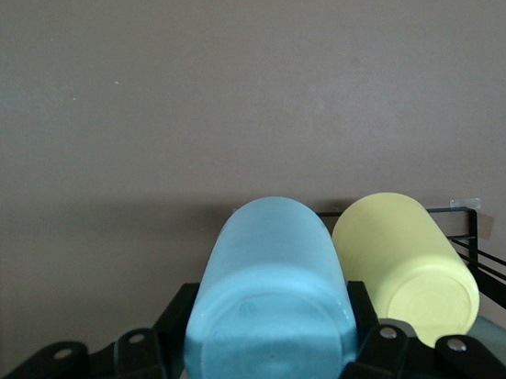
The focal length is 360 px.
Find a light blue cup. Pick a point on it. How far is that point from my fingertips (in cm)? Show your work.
Where the fingertips would meet: at (274, 297), depth ≈ 16.4 cm
Light blue cup: at (272, 315), depth ≈ 11.2 cm
Ahead = object depth − fingertip depth = 11.2 − 16.4 = -5.2 cm
Right of the fingertips ≈ 0.3 cm
Down from the fingertips ≈ -1.4 cm
Distance = √(ahead² + right² + down²) = √((-5.2)² + 0.3² + (-1.4)²) = 5.4 cm
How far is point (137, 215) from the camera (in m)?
0.325
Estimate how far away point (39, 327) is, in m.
0.322
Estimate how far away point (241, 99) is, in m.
0.328
